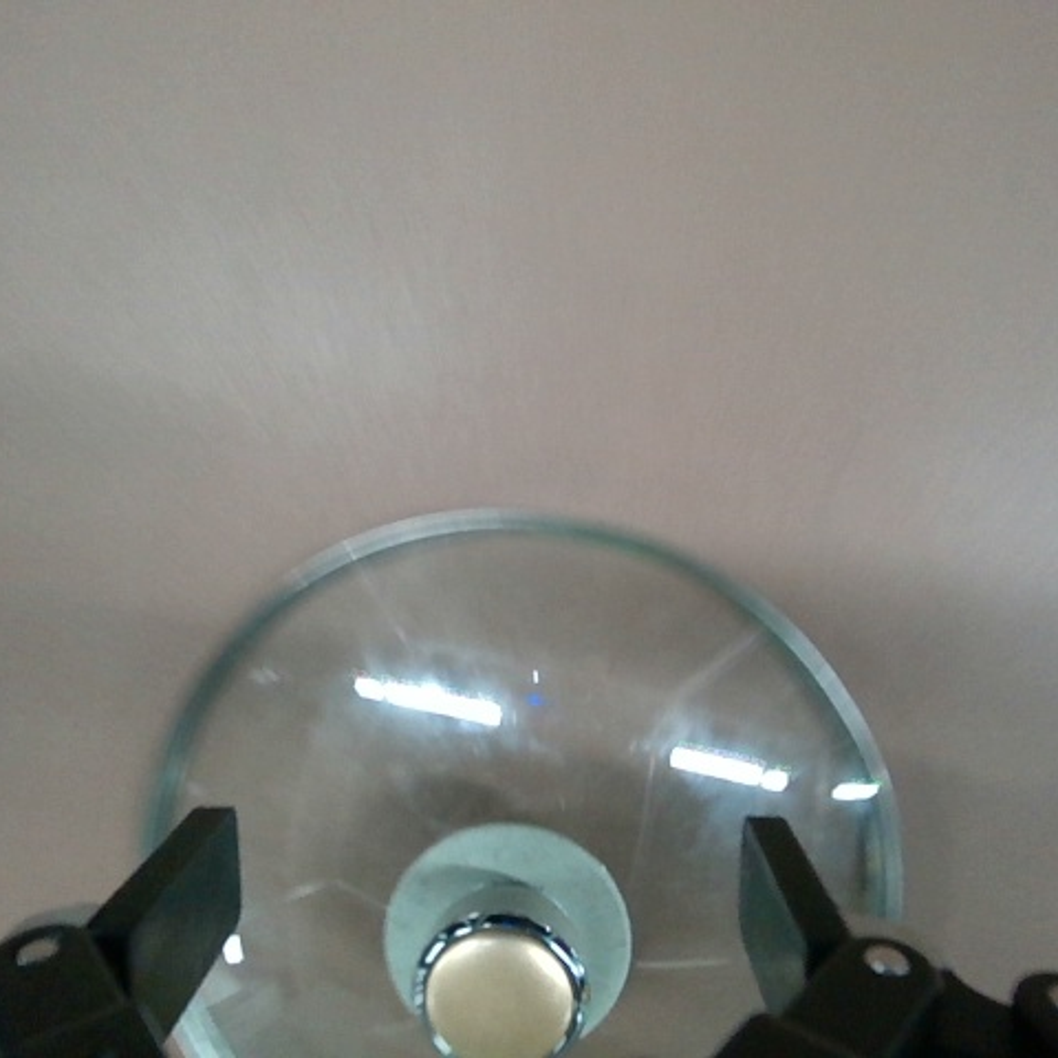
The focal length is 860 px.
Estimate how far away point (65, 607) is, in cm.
27.6
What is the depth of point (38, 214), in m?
0.266
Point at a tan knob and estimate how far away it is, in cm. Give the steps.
Position in the image: (501, 992)
Opposite edges: (424, 994), (576, 994)
Span in pixels = 576 − 424 = 152 px
Physical span ≈ 3.9 cm
Depth = focal length × physical span / span in pixels = 860 × 3.9 / 152 = 22.1 cm
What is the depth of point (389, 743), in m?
0.275
